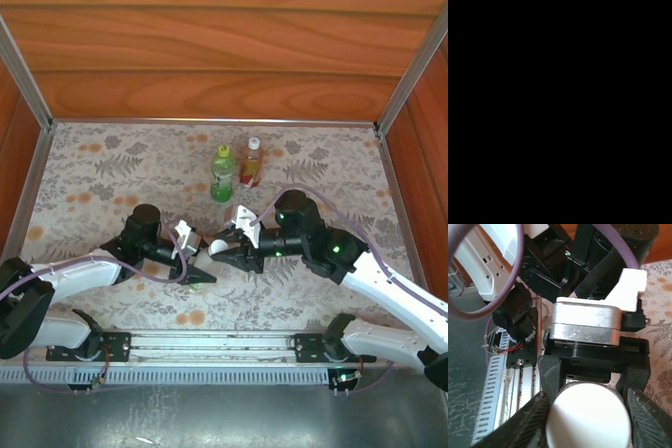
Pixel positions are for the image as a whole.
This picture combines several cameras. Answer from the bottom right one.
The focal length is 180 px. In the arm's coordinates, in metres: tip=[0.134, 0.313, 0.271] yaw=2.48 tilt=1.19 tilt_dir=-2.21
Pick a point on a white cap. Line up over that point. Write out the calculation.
White cap: at (589, 413)
Spot straight below the gripper: (589, 398)
Offset right in the image ≈ 0.000 m
Offset up in the image ≈ -0.011 m
Image right, in the arm's axes = (cos(yaw), sin(yaw)) = (cos(2.48), sin(2.48)) = (-0.789, 0.614)
Image up, in the arm's axes = (-sin(yaw), cos(yaw)) = (-0.614, -0.789)
Move = offset right × image right + offset up × image up = 0.000 × (-0.789, 0.614) + (-0.011) × (-0.614, -0.789) = (0.007, 0.009) m
New position = tip + move = (0.134, 0.313) + (0.007, 0.009) = (0.141, 0.322) m
Length of the move = √(0.007² + 0.009²) = 0.011 m
Lined up before moving (within 0.02 m)? 0.011 < 0.02, so yes
